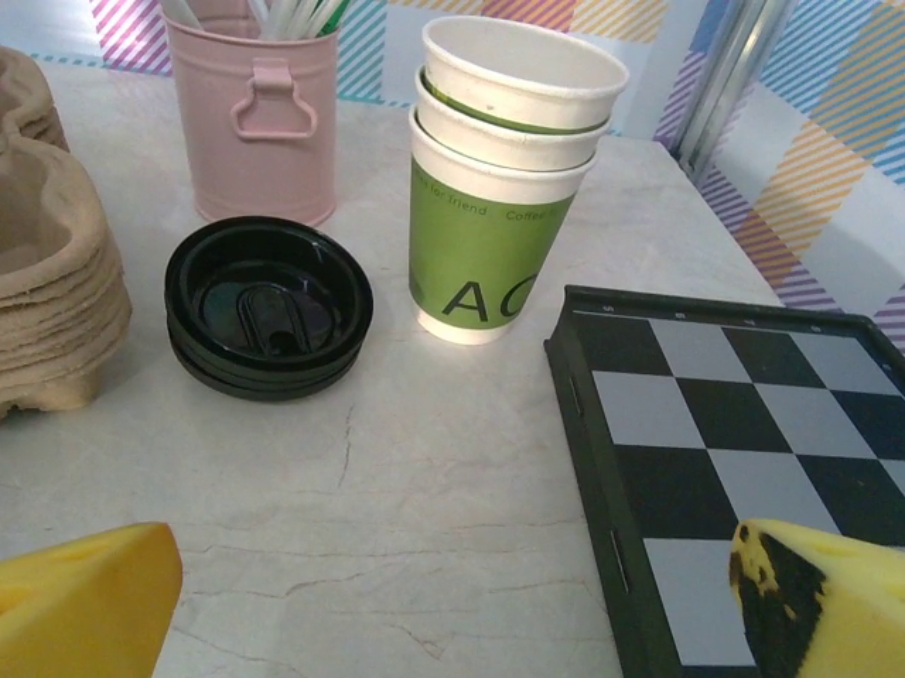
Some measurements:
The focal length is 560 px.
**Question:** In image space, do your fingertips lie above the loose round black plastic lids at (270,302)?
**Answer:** no

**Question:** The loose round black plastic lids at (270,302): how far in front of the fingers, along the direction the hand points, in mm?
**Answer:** 177

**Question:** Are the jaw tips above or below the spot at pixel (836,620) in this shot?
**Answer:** above

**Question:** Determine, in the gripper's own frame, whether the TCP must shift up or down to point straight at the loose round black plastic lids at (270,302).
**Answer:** down

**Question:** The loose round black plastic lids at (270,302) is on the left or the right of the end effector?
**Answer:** left

